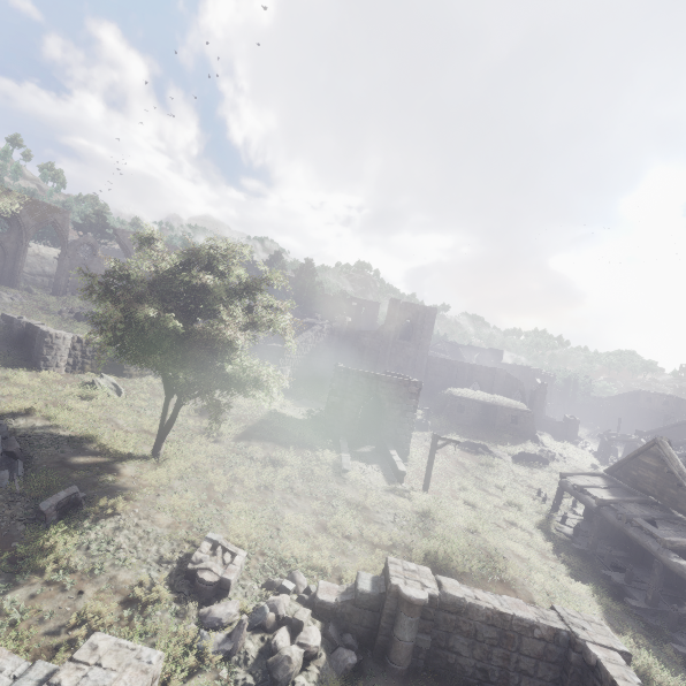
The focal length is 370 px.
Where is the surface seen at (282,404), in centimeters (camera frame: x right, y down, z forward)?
(-505, 515, 3073)

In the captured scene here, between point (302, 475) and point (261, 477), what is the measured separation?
6.45 feet

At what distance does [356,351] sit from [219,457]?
29331 mm

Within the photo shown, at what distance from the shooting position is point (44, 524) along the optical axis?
34.0 feet

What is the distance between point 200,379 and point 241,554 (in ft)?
20.4

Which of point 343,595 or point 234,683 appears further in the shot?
point 343,595

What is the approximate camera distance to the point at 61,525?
10.3 m

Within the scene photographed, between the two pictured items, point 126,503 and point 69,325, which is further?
point 69,325

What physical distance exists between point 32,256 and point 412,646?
6470 cm

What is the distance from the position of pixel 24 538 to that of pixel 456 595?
11.7 m

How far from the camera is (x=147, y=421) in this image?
1938 centimetres

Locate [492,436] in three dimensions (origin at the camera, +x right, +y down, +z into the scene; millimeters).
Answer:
(14462, 9137, 36365)

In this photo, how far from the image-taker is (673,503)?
59.5ft

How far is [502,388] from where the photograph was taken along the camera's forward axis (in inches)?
1817

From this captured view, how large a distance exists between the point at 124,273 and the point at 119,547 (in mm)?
9527

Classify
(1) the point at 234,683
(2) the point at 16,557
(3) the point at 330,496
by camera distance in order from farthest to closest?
1. (3) the point at 330,496
2. (2) the point at 16,557
3. (1) the point at 234,683

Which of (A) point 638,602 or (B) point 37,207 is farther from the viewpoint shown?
(B) point 37,207

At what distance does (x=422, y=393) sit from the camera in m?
46.2

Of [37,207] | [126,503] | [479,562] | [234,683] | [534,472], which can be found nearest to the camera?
[234,683]

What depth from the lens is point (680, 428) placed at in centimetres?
4038

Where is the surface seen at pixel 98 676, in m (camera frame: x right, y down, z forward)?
(-3.74, 5.10, 5.70)

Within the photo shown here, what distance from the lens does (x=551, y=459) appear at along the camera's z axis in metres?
33.5

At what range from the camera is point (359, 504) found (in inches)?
659
